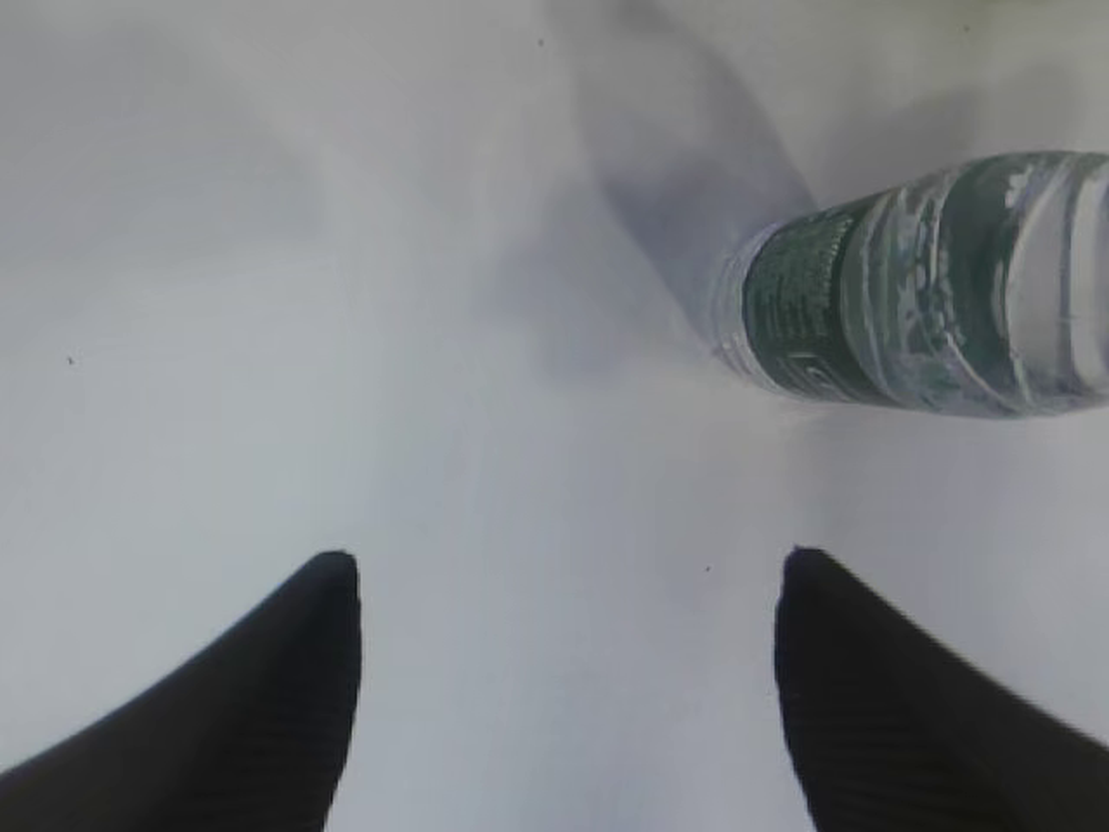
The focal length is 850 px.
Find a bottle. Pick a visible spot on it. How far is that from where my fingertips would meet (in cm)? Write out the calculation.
Where the fingertips would meet: at (570, 612), depth ≈ 12.0 cm
Bottle: at (948, 293), depth ≈ 17.3 cm
Ahead = object depth - fingertip depth = 17.3 - 12.0 = 5.3 cm
Right of the fingertips ≈ 7.7 cm
Down from the fingertips ≈ -5.1 cm
Total distance = √(ahead² + right² + down²) = √(5.3² + 7.7² + (-5.1)²) = 10.6 cm
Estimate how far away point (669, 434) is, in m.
0.276
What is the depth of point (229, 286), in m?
0.245
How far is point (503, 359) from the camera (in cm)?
26.3
